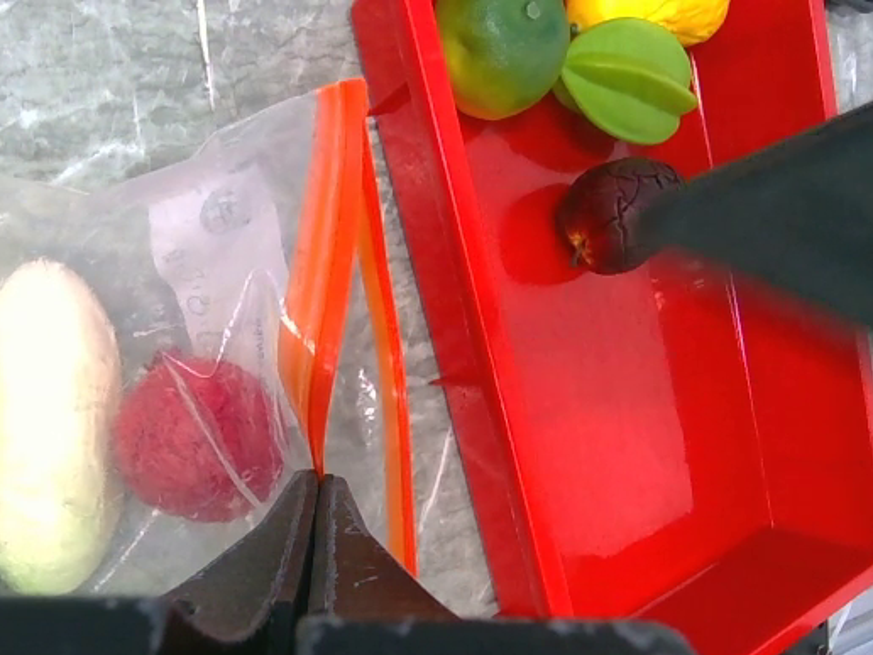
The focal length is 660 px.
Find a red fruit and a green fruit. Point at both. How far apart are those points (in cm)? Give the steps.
Red fruit: at (601, 203), depth ≈ 35.9 cm
Green fruit: at (628, 75), depth ≈ 35.7 cm
Difference across the image ≈ 7.1 cm
Depth difference = 35.9 − 35.7 = 0.2 cm
Straight-line distance = √(difference across the image² + depth difference²) = √(7.1² + 0.2²) = 7.1 cm
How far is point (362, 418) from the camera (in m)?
0.356
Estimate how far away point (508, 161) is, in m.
0.387
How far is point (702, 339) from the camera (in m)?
0.466
